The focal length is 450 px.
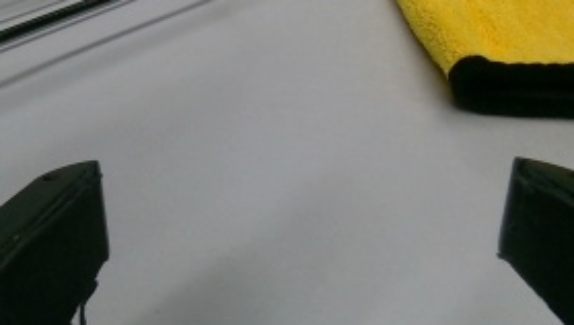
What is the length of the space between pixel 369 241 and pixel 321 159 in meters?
0.038

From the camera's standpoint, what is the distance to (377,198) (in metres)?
0.175

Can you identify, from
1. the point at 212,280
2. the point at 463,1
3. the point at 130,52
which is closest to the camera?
the point at 212,280

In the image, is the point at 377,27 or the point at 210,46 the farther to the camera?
the point at 377,27

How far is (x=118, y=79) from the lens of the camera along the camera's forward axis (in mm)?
190

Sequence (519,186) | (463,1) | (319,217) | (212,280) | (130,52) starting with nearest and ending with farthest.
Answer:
(519,186), (212,280), (319,217), (130,52), (463,1)

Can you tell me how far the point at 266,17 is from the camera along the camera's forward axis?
0.230 m

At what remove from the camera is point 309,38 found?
0.740 feet

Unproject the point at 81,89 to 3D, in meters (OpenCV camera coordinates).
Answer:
(-0.088, -0.031, 0.183)

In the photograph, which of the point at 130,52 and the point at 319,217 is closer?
the point at 319,217

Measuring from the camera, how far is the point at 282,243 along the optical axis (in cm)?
15.8

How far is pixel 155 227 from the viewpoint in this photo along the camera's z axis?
0.503 ft

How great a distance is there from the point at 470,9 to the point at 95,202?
214 mm

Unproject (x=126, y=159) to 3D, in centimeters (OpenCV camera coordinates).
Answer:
(-6.2, -0.1, 16.7)

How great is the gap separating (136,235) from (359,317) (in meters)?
0.079

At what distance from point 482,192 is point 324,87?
3.15 inches

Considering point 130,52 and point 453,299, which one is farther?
point 130,52

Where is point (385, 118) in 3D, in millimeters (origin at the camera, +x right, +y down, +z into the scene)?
(43, -20, 201)

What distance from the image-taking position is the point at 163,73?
19.6cm

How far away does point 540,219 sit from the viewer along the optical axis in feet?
0.283

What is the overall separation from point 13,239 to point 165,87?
0.448ft

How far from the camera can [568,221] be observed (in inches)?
3.15

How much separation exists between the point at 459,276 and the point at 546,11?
164 mm
